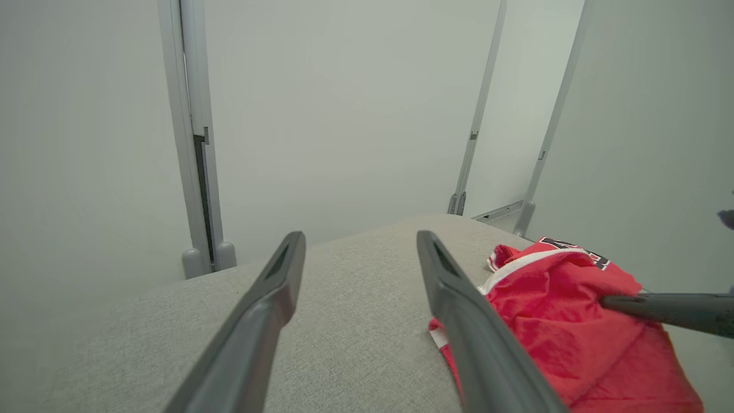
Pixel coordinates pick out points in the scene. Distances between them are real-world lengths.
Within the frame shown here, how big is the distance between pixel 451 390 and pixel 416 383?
0.03 metres

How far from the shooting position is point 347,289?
0.33m

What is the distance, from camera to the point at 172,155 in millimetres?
532

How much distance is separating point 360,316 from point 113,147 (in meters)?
0.52

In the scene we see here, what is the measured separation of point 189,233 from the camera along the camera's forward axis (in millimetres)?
598

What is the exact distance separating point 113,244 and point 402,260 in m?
0.55

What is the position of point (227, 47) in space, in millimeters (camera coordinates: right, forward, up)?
(-272, 526, 327)

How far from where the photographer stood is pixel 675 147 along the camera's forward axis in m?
0.73

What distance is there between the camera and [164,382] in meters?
0.20

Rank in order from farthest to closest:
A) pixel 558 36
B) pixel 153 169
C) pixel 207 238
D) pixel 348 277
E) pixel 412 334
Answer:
pixel 558 36, pixel 207 238, pixel 153 169, pixel 348 277, pixel 412 334

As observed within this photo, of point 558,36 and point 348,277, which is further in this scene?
point 558,36

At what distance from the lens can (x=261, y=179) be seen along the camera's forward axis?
0.66 m

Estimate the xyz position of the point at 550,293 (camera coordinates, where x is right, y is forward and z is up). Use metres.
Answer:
(0.159, 0.244, -0.067)

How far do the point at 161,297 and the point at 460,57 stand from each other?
1.06 m

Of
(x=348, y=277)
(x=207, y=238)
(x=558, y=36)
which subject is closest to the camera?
(x=348, y=277)

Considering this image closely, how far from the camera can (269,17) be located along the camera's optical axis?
1.814ft

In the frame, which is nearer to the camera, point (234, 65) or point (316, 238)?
point (234, 65)

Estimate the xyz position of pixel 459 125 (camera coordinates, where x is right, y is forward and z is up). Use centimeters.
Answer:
(34.4, 107.5, 35.3)

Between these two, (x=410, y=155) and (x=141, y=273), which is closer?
(x=141, y=273)

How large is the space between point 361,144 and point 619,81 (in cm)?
80.4

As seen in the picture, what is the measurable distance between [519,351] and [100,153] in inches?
25.58

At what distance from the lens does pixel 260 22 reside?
0.55m

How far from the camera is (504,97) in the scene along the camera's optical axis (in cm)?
118.0
